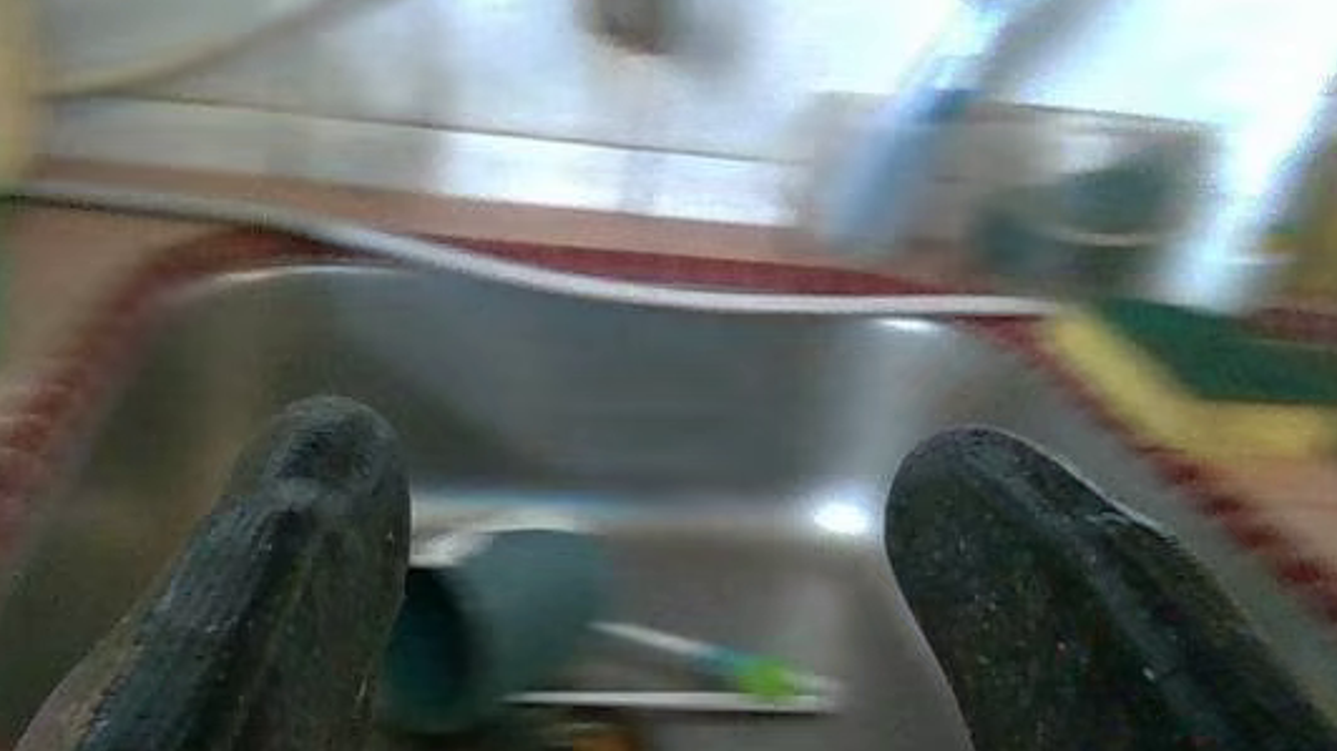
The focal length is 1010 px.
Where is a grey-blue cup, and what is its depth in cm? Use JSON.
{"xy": [491, 621], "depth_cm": 39.4}
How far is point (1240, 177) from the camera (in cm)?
52.0
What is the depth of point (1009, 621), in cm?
8.3
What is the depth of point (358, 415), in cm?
10.1
